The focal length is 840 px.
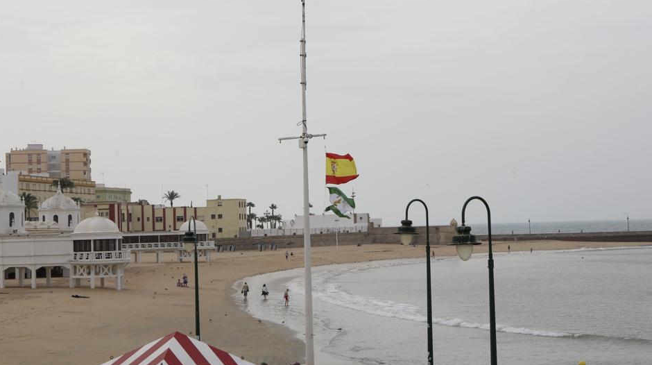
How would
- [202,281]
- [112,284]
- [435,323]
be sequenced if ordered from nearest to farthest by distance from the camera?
[435,323] < [112,284] < [202,281]

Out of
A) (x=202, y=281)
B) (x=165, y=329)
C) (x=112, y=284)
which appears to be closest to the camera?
(x=165, y=329)

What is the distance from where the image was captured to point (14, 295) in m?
48.5

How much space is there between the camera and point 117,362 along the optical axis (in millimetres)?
11690

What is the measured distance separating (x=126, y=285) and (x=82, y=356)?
31611mm

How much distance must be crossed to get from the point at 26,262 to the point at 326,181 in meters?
40.5

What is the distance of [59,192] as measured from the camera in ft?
256

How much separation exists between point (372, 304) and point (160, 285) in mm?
16830

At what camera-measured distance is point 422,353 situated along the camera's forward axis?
118ft

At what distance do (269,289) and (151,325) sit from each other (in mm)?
28306

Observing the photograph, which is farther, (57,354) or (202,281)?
(202,281)

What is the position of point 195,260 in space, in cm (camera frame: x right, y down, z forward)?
(-339, 204, 2204)

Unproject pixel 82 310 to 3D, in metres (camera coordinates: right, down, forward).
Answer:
(-12.53, 6.60, 43.55)

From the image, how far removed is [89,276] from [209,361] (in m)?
46.8

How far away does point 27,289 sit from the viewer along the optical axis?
54.2 meters

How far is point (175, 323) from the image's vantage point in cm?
4163

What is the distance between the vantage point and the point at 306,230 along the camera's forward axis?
1740cm

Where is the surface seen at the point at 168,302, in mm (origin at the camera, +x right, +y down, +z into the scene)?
(-9507, 7256, 50824)

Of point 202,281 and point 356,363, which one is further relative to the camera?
point 202,281

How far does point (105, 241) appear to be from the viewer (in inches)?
2170

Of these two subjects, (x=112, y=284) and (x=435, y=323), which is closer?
(x=435, y=323)

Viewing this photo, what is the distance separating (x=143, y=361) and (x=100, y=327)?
28.4 metres

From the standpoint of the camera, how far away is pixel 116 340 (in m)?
34.8
